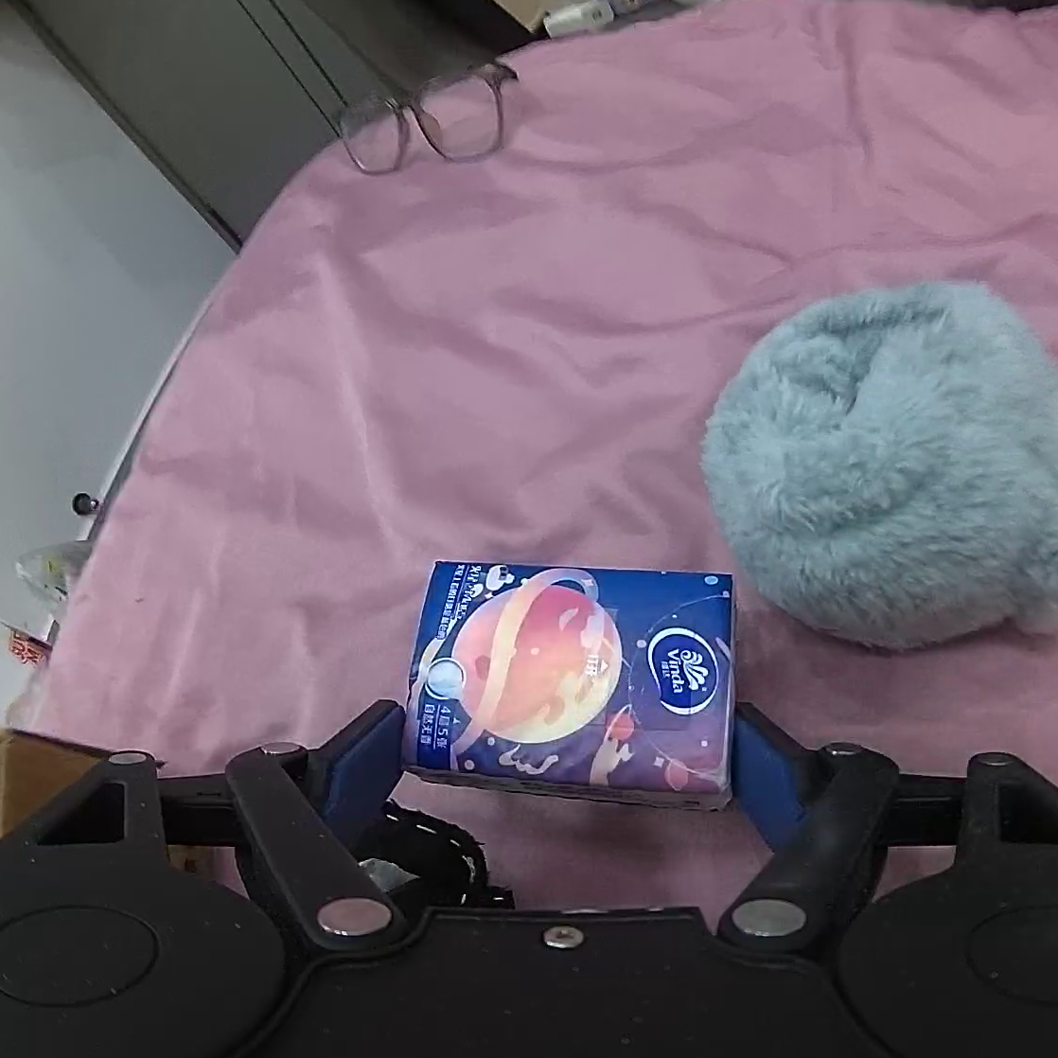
**Question:** How wide is the box at column 551, row 678, so I know how far to open the claw?
**Answer:** 0.062 meters

**Question:** ok so the pink bedsheet at column 487, row 357 and the grey fluffy ball at column 913, row 481, which one is further away from the camera in this shot
**Answer:** The pink bedsheet

**Question:** please estimate depth for the box at column 551, row 678
**Answer:** 0.130 meters

